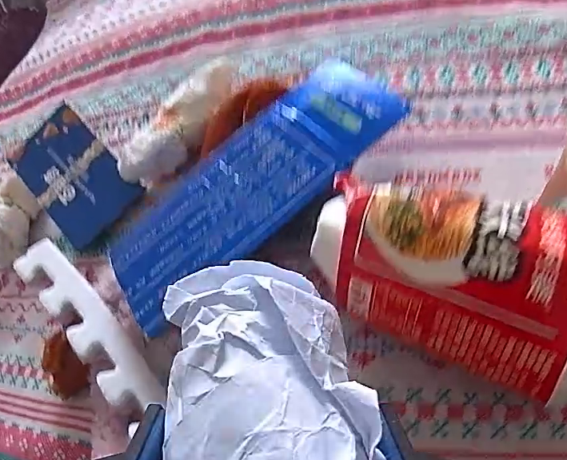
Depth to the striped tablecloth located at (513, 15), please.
26.0 centimeters.
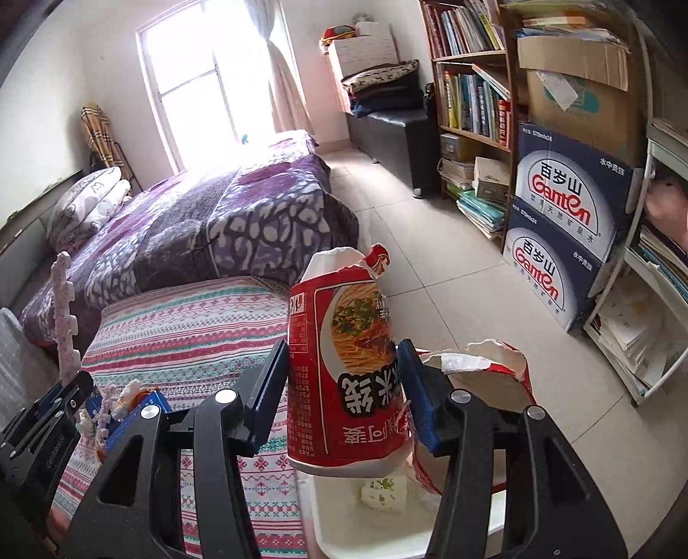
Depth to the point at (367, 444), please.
8.9 centimeters.
